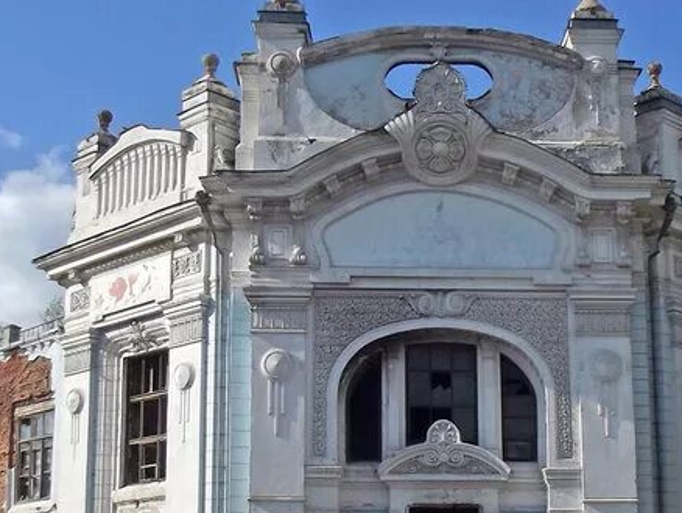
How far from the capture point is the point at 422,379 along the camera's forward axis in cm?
2909

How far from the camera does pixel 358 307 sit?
2903cm

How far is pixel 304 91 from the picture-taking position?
30431 mm

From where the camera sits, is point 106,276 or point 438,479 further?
point 106,276

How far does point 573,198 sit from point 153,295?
9.51 meters

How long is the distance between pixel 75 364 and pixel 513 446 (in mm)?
10635

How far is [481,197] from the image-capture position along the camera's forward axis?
29.5 metres

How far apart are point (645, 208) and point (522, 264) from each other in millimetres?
2910

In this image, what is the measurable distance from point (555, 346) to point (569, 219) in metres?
2.78

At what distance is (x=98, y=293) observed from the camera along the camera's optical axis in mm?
33098

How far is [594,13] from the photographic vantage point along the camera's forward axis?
102 ft

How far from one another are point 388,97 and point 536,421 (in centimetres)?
768

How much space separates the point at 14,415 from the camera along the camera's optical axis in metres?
35.8

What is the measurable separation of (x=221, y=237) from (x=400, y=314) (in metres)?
4.12

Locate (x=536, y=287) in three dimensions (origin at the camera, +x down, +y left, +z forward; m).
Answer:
(0.64, -4.07, 28.98)

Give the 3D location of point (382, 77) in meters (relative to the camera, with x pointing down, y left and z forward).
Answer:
(-3.85, -0.91, 30.58)

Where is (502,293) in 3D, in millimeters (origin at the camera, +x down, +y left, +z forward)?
(767, -3349, 28950)

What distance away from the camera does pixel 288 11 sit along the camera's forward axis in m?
30.9

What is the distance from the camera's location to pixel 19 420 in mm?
35684
